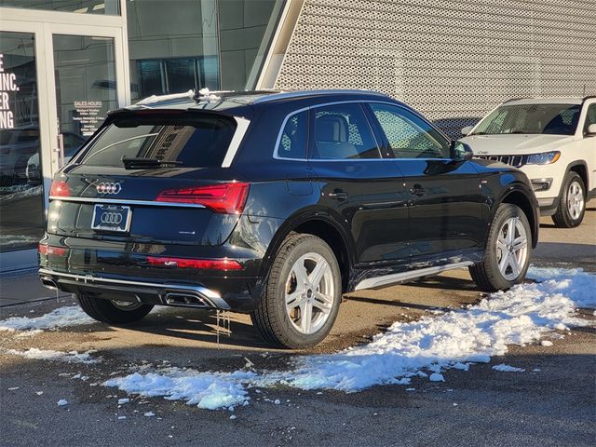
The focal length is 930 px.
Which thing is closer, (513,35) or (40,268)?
(40,268)

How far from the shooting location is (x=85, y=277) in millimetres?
5883

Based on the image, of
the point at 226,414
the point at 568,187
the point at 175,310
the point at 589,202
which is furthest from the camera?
the point at 589,202

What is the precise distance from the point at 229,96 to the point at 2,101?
4.26 meters

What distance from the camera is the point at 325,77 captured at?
13555 mm

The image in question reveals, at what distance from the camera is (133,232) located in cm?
567

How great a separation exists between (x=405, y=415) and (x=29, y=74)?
6942mm

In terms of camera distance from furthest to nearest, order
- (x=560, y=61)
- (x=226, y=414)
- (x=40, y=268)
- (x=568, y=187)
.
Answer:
(x=560, y=61) > (x=568, y=187) > (x=40, y=268) > (x=226, y=414)

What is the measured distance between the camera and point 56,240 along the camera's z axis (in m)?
6.07

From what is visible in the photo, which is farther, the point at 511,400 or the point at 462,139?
the point at 462,139

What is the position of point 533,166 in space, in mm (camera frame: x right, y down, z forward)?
(2984, -727, 11773)

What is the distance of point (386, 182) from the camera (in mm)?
6633

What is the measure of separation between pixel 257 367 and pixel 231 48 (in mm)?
7907

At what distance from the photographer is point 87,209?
5.92 m

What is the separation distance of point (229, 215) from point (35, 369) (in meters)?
1.56

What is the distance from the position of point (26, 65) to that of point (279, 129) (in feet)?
16.5

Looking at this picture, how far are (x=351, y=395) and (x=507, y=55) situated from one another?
14185 mm

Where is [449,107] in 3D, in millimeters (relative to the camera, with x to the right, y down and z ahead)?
(2679, -2052, 16422)

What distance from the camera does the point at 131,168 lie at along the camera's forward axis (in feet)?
19.3

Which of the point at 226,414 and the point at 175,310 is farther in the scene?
the point at 175,310

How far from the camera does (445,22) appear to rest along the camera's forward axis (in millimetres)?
16156

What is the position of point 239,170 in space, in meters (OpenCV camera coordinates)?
(-0.35, -0.32, 5.64)

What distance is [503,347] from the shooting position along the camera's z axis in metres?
5.84
